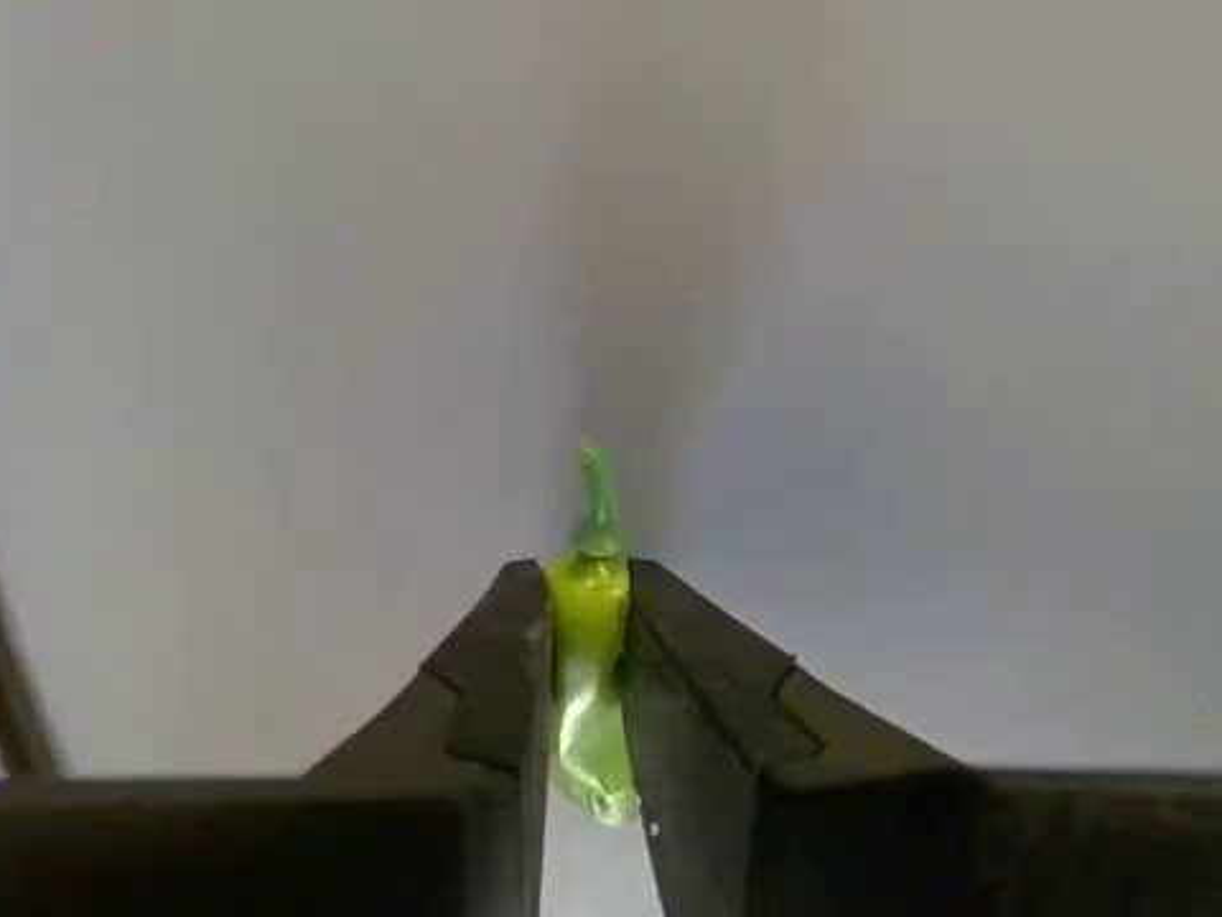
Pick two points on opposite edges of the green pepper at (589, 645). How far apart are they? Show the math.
True size ≈ 5.2 cm
Edge pixels: (582, 447), (597, 821)
Size in the image = √((597 − 582)² + (821 − 447)²) = 374 px
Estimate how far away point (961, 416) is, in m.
0.104
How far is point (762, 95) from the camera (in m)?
0.105
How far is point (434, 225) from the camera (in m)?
0.127
